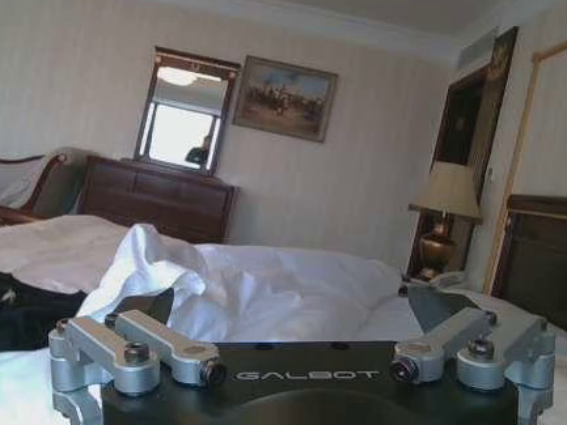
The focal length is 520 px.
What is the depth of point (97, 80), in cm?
425.6
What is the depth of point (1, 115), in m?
4.26
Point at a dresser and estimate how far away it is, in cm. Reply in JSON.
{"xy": [185, 204], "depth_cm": 380.3}
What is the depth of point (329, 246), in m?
4.24
